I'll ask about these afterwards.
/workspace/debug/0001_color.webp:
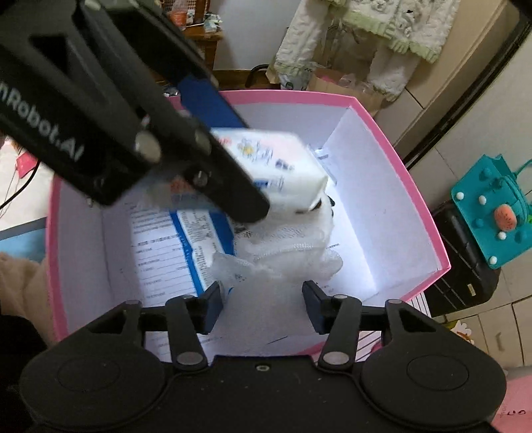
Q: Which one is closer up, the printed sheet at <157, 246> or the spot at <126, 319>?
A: spot at <126, 319>
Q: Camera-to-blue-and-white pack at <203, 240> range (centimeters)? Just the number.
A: 22.5
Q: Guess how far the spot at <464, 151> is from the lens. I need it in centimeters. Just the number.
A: 62.4
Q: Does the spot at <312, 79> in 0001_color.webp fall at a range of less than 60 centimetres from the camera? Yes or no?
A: no
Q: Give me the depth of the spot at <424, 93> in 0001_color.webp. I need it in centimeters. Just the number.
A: 76.2
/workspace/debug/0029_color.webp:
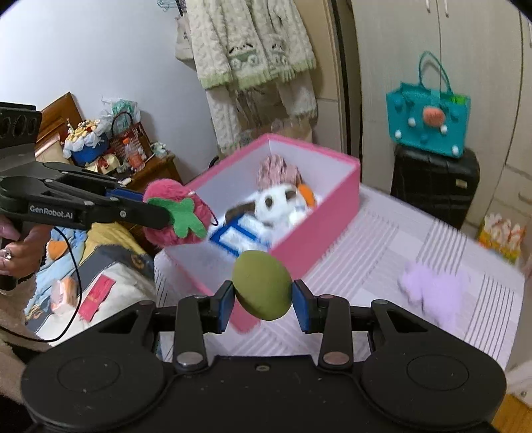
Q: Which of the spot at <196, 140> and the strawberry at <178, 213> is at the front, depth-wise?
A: strawberry at <178, 213>
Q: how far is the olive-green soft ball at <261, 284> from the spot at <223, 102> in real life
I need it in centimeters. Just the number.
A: 101.1
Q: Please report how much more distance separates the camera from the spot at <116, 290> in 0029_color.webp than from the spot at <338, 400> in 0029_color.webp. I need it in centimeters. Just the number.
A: 66.4
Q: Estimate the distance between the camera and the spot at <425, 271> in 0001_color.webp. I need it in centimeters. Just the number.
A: 19.4
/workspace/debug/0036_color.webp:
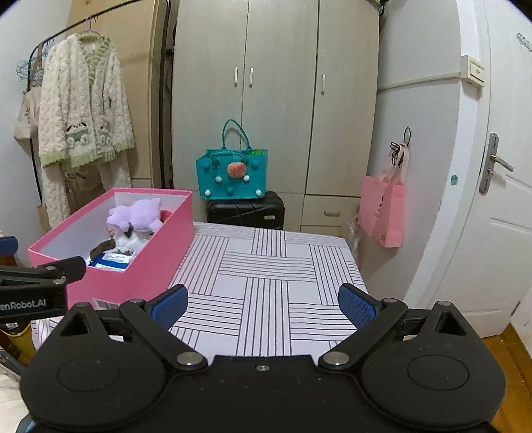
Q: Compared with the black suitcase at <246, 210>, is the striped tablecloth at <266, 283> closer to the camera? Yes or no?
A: yes
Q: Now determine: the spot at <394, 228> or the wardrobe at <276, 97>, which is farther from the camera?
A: wardrobe at <276, 97>
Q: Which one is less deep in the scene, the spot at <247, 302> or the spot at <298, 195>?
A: spot at <247, 302>
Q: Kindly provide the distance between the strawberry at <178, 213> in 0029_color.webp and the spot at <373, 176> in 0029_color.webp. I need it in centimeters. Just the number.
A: 119.0
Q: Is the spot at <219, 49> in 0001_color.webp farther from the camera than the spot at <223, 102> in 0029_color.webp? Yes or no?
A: yes
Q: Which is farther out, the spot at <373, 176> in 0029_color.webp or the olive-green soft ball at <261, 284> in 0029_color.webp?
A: spot at <373, 176> in 0029_color.webp
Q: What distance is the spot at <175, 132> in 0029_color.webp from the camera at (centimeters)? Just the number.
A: 142.4
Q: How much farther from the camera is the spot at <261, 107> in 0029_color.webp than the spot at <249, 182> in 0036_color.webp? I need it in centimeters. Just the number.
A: 34.2
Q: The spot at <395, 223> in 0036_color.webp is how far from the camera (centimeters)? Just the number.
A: 88.2
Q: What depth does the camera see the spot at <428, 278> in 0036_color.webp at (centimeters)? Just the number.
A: 78.8
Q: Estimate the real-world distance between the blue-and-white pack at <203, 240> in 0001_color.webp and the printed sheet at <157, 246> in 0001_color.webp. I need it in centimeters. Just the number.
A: 4.9
